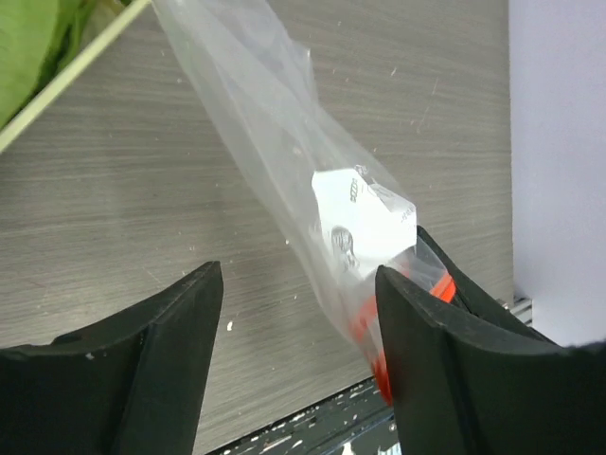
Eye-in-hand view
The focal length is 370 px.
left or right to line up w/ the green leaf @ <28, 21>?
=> left
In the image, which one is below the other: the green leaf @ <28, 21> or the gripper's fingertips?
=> the gripper's fingertips
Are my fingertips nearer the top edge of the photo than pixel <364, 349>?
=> yes
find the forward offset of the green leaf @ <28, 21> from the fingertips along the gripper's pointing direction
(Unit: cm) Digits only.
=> 13.0
